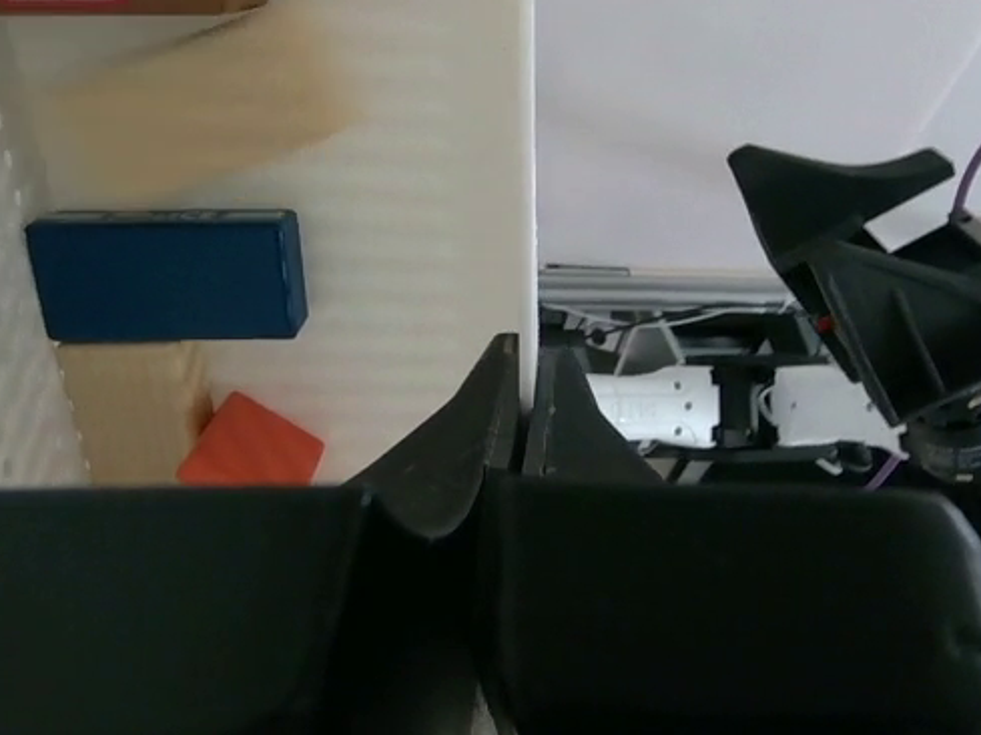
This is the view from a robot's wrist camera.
Longest visible extent of the blue block at 121,276? A rough figure will do.
Answer:
7 cm
How far is the blue block at 121,276 from where the picture was taken? A rough figure will do.
Answer:
19 cm
